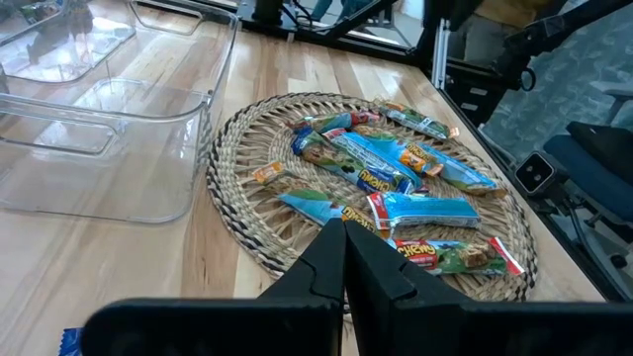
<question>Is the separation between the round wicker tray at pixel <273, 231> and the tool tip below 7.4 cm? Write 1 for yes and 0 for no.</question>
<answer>0</answer>
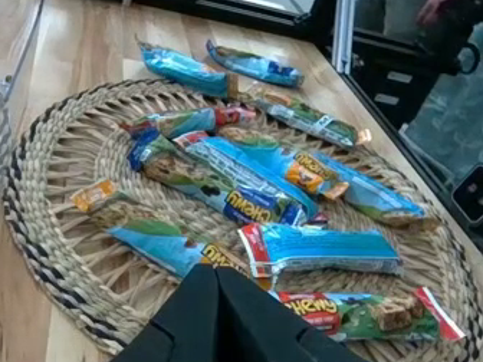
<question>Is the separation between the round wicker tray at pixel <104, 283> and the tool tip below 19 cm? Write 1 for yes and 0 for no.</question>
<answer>1</answer>
